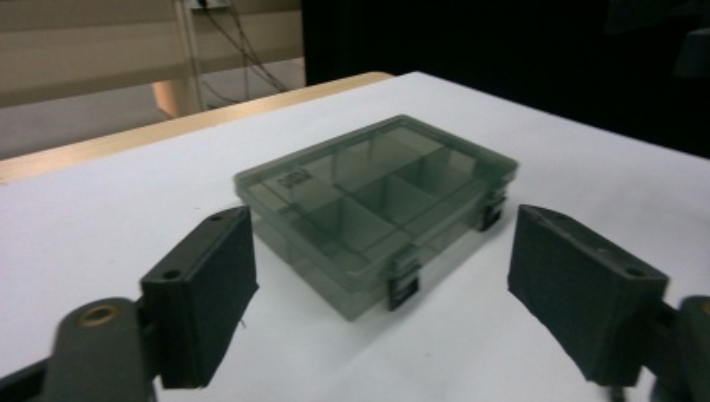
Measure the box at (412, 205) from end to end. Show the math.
True span ≈ 20.5 cm
Opposite edges: (279, 254), (517, 167)
Apparent span = √((517 − 279)² + (254 − 167)²) = 253 px
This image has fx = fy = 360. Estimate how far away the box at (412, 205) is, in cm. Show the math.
Distance from the camera = focal length × true span / apparent span = 360 × 20.5 / 253 = 29.2 cm
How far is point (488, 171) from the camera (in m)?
0.299
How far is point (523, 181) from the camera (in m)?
0.376
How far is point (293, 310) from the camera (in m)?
0.230
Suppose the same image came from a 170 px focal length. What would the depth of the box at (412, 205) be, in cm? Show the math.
Distance from the camera = focal length × true span / apparent span = 170 × 20.5 / 253 = 13.8 cm
